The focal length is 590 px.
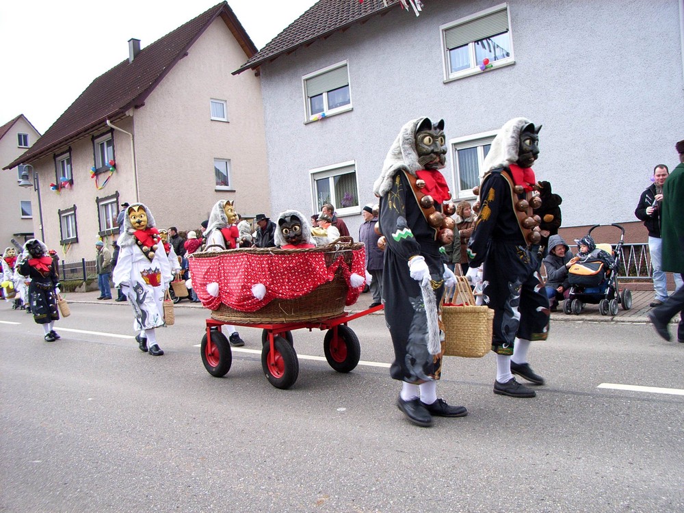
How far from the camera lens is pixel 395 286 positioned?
420 cm

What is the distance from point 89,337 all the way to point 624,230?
10198mm

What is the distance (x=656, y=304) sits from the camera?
28.9 ft

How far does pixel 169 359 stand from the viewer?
759 centimetres

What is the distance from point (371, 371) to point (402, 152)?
2637mm

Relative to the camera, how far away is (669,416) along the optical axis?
4.01 metres

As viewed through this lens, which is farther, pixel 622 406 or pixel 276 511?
pixel 622 406

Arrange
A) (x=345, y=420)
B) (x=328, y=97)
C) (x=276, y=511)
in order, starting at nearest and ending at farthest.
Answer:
(x=276, y=511) < (x=345, y=420) < (x=328, y=97)

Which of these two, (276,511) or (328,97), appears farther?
(328,97)

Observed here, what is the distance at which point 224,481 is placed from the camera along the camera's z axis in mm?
3521

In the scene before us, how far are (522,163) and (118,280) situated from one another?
5526 millimetres

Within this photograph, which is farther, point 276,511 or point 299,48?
point 299,48

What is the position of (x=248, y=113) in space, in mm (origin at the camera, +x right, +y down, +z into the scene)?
(-4270, -6553, 26797)

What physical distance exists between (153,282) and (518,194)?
5.42 metres

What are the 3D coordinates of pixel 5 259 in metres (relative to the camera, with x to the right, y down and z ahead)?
(-11.07, 0.10, 19.30)

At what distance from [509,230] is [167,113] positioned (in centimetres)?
2146

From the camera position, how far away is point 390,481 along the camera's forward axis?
3.33 m

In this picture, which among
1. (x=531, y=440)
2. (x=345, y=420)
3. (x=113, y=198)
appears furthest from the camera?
(x=113, y=198)

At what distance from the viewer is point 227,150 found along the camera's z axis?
84.6ft

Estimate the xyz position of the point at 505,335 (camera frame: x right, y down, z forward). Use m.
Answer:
(1.26, 0.61, 4.54)

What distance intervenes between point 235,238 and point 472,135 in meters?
7.59

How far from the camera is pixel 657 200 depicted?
321 inches

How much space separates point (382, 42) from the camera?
14.9 meters
